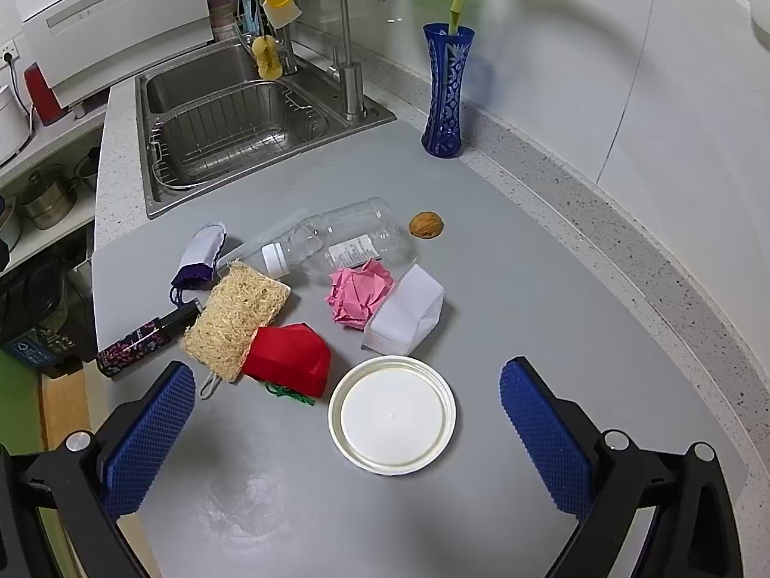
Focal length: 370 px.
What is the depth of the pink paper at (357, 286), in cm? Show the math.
Real span ≈ 6.3 cm
Endpoints: (333, 319), (377, 260)
Apparent span = √((377 − 333)² + (319 − 260)²) = 74 px
Depth = focal length × real span ÷ apparent span = 370 × 6.3 ÷ 74 = 31.5 cm
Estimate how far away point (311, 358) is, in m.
0.268
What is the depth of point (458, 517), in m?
0.213
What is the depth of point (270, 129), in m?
0.762
